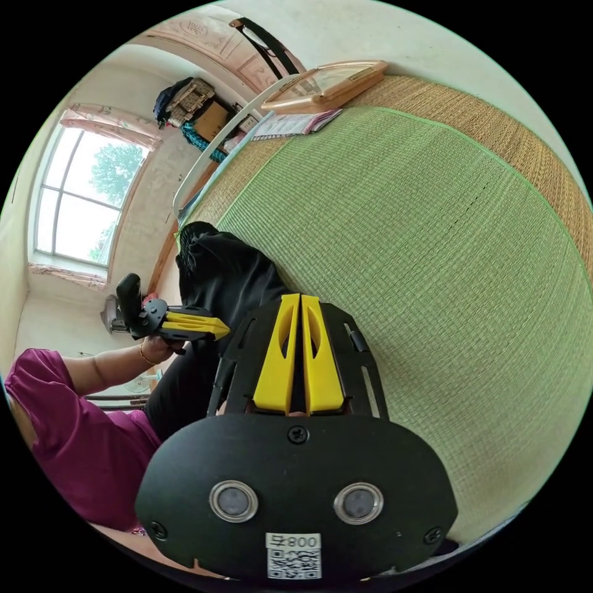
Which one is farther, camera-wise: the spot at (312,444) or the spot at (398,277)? spot at (398,277)
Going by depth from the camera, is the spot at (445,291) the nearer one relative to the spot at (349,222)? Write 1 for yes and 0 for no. 1
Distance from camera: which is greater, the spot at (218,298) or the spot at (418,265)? spot at (218,298)
